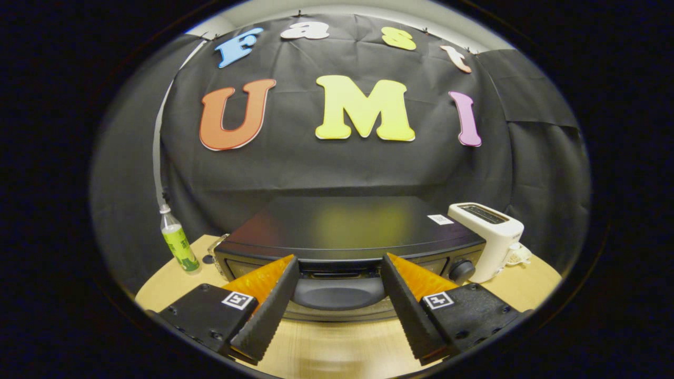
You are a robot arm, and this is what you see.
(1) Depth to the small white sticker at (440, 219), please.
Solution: 22.6 centimeters.
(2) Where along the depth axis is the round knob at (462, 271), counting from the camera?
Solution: 14.5 centimeters.
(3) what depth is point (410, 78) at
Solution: 50.8 centimeters.
